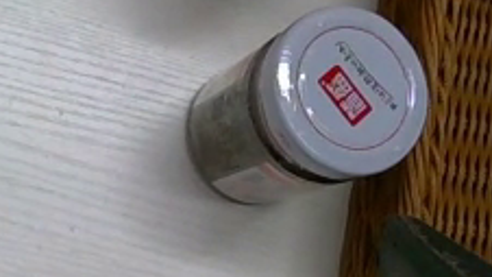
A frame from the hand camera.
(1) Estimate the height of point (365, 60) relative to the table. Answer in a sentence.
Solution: Point (365, 60) is 9 cm above the table.
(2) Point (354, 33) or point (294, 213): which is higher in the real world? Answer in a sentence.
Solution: Of point (354, 33) and point (294, 213), point (354, 33) is higher.
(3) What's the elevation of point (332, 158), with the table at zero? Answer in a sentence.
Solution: Point (332, 158) is 9 cm above the table.
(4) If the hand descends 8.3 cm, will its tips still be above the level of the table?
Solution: yes
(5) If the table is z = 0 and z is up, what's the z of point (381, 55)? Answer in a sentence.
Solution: Measured up from the table, point (381, 55) is at 10 cm.
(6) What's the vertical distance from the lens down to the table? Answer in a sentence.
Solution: The lens's height over the table is 35 cm.
